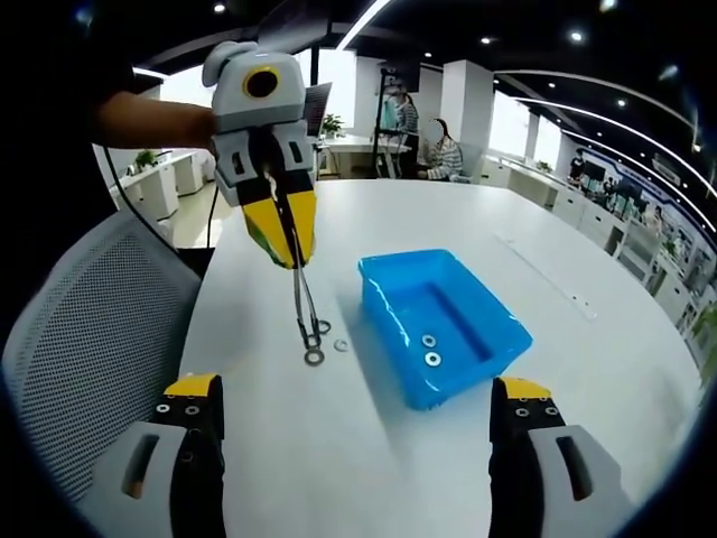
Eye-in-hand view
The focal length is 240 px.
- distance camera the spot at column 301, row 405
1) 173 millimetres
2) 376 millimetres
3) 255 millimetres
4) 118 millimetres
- 1
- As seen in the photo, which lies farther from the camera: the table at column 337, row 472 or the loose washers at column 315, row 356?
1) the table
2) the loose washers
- 2
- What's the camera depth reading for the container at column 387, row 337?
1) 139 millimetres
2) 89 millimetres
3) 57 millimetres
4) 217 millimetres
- 4
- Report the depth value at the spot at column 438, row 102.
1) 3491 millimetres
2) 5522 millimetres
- 1
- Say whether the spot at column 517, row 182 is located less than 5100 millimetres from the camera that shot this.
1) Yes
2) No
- 1
